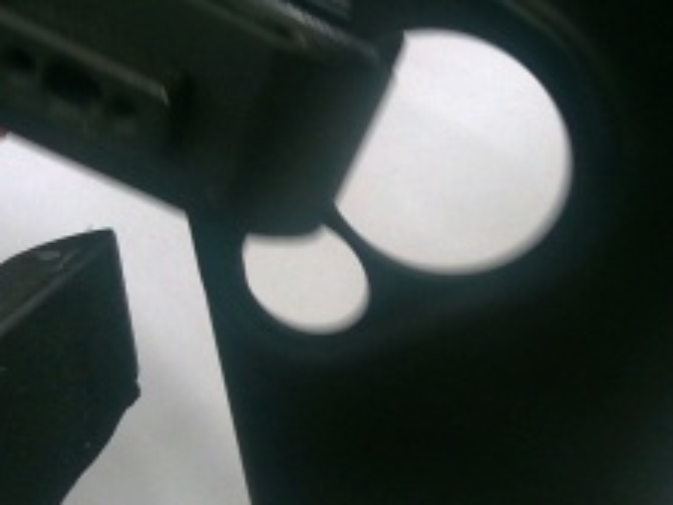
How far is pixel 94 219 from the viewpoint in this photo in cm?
32.8

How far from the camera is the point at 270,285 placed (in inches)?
10.63

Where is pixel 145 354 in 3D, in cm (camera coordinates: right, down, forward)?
(-7.5, 4.0, 26.7)

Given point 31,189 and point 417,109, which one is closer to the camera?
point 417,109

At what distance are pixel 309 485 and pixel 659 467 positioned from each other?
57 mm

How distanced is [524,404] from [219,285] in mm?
48

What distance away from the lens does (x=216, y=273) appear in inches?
3.82

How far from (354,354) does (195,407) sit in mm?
179

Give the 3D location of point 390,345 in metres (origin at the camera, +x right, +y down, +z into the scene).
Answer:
(0.006, 0.011, 0.074)

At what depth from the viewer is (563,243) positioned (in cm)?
6.0

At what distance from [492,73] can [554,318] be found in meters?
0.273

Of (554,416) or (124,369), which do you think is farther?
(124,369)

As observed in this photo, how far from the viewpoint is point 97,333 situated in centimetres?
9.7

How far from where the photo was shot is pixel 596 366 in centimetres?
6.6

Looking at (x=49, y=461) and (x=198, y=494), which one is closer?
(x=49, y=461)

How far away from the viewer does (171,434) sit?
0.239 meters

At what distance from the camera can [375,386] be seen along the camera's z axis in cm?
7.7
